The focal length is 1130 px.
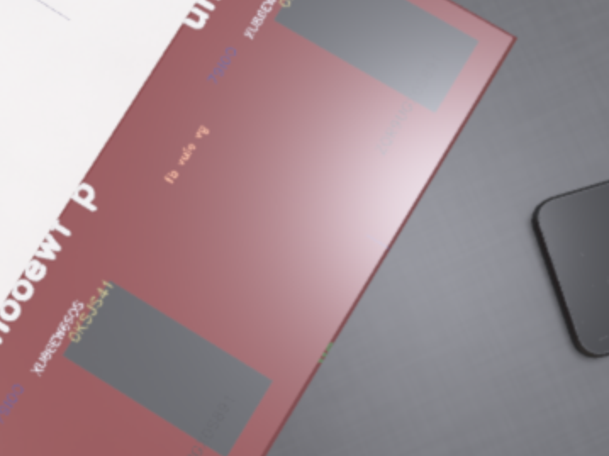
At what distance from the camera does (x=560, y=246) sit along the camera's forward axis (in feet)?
1.578

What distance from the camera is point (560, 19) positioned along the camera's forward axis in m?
0.506

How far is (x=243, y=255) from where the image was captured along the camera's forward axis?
0.664 ft

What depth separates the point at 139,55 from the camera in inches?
10.93

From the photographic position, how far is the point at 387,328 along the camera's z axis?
48.0cm
